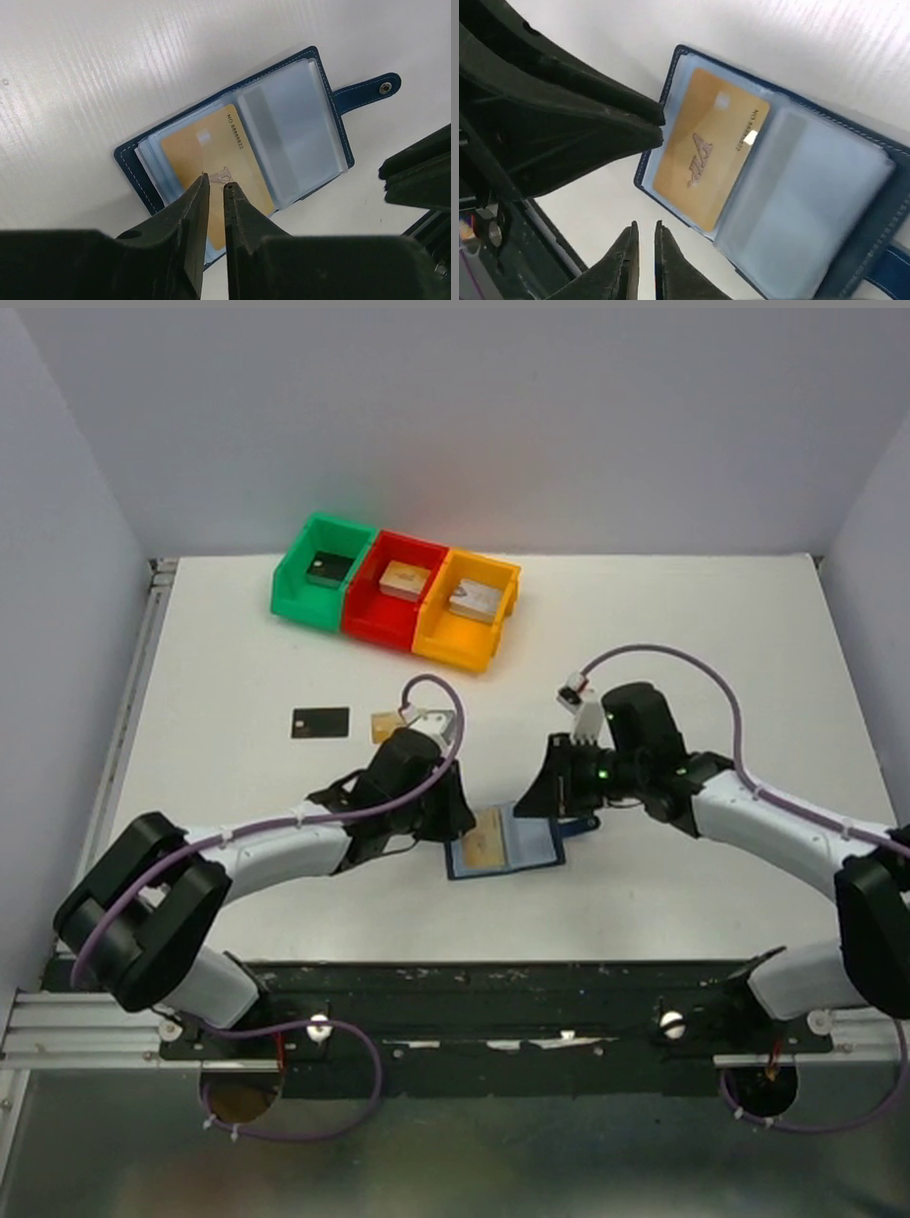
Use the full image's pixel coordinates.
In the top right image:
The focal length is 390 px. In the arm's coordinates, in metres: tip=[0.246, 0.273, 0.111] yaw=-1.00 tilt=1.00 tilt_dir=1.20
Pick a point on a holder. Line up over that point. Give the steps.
Holder: at (906, 183)
Where the gripper would land: (755, 205)
Gap right in the image ≈ 0.071 m
Gap up in the image ≈ 0.018 m
Image right, in the arm's axes = (cos(yaw), sin(yaw)) = (cos(-1.00), sin(-1.00)) = (0.540, -0.841)
Image up, in the arm's axes = (-sin(yaw), cos(yaw)) = (0.841, 0.540)
Move = gap right × image right + gap up × image up = 0.071 × (0.540, -0.841) + 0.018 × (0.841, 0.540) = (0.053, -0.050) m
New position = tip + move = (0.246, 0.273) + (0.053, -0.050) = (0.299, 0.223) m
Distance to move = √(0.053² + (-0.050)²) = 0.073 m
Lined up already (within 0.02 m)? 0.073 ≥ 0.02, so no
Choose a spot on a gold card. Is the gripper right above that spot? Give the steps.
Gold card: at (709, 143)
Where the gripper would land: (755, 205)
Gap right in the image ≈ -0.030 m
Gap up in the image ≈ 0.033 m
Image right, in the arm's axes = (cos(yaw), sin(yaw)) = (cos(-1.00), sin(-1.00)) = (0.540, -0.841)
Image up, in the arm's axes = (-sin(yaw), cos(yaw)) = (0.841, 0.540)
Move = gap right × image right + gap up × image up = -0.030 × (0.540, -0.841) + 0.033 × (0.841, 0.540) = (0.012, 0.043) m
New position = tip + move = (0.246, 0.273) + (0.012, 0.043) = (0.258, 0.316) m
Distance to move = √(0.012² + 0.043²) = 0.045 m
Lined up (within 0.02 m)? 0.045 ≥ 0.02, so no
